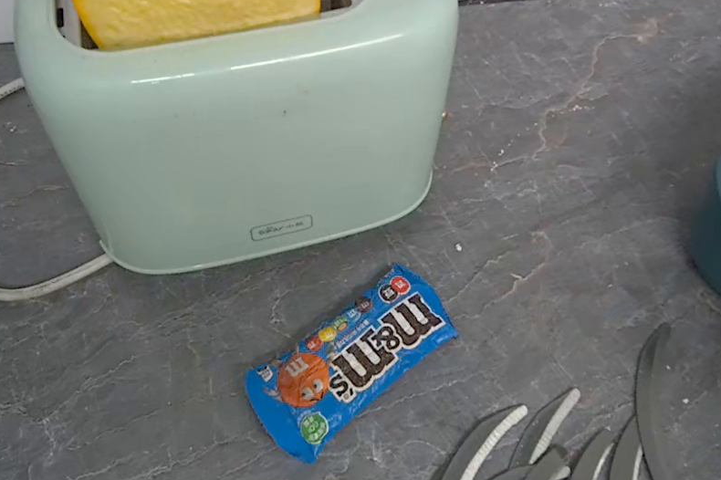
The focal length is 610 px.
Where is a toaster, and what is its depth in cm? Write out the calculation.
Location: (238, 147)
Opposite edges: (39, 117), (454, 46)
Size in the image = sqrt((454 - 39)^2 + (117 - 46)^2) = 421 px
Actual size ≈ 20.6 cm
Distance = focal length * actual size / size in the image = 610 * 20.6 / 421 = 29.8 cm
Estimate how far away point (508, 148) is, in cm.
47.2
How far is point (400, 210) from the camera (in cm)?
41.0
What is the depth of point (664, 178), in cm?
46.4
